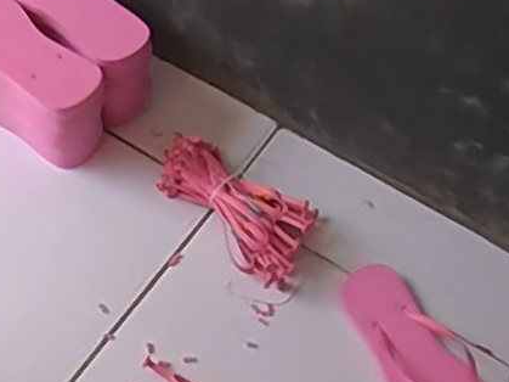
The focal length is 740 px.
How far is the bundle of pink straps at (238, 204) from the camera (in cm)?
88.9
